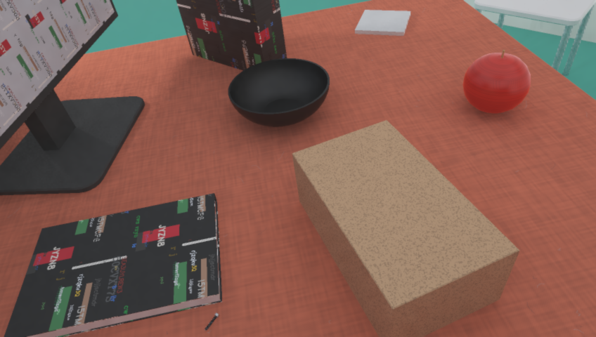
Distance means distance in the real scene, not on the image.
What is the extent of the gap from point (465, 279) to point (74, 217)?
459mm

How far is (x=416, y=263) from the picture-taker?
1.111ft

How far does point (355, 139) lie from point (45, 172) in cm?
43.5

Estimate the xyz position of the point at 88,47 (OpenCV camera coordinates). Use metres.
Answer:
(-0.341, -0.197, 0.686)

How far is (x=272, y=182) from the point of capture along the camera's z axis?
21.13 inches

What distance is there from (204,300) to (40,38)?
435 mm

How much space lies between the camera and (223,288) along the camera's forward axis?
432 mm

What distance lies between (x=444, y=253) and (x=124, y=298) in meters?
0.306

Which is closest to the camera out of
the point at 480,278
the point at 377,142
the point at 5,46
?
the point at 480,278

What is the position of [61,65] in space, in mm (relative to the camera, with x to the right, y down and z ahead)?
(-347, -151, 619)

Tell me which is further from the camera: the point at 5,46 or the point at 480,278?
the point at 5,46

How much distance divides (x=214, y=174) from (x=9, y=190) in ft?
0.914

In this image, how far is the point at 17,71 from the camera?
21.10 inches

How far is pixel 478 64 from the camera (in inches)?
21.99

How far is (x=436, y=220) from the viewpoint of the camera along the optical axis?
368 mm

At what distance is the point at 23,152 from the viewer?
62.7cm

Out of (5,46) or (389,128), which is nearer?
(389,128)

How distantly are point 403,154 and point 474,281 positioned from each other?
0.479 feet

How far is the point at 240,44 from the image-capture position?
0.716 meters

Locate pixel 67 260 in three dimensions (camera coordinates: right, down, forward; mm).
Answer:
(-253, 100, 461)

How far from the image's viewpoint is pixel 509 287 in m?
0.398

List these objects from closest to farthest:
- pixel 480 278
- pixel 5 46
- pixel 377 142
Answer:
pixel 480 278
pixel 377 142
pixel 5 46

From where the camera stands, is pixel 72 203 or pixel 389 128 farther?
pixel 72 203
